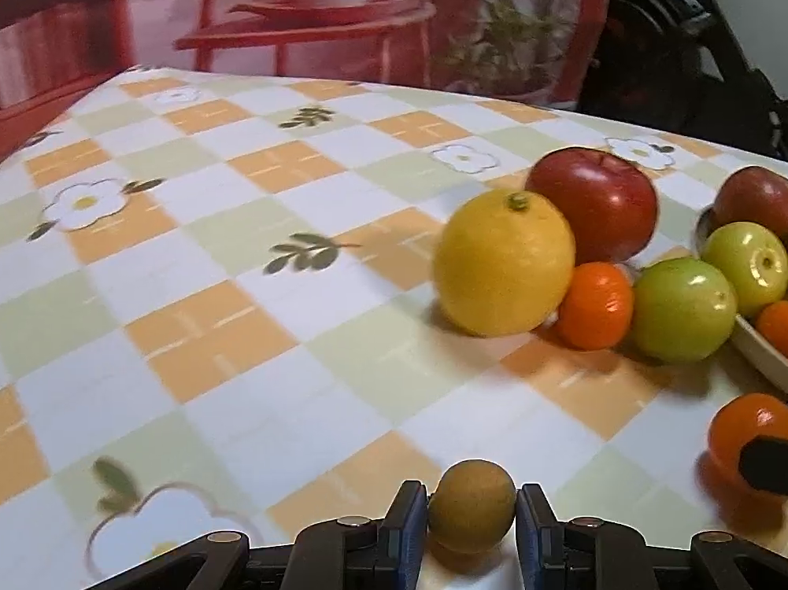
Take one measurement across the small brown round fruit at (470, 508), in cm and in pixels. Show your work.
Actual size ≈ 2.5 cm
Edges: (468, 553), (474, 460)
Size in pixels = sqrt((474 - 468)^2 + (553 - 460)^2) = 93 px
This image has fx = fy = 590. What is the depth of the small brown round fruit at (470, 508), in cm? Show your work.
Depth = focal length * actual size / size in pixels = 590 * 2.5 / 93 = 15.9 cm
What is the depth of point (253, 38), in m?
0.704
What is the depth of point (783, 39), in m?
1.188
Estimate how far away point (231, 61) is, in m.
0.704
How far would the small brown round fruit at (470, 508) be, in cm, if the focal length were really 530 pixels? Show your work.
Depth = focal length * actual size / size in pixels = 530 * 2.5 / 93 = 14.2 cm
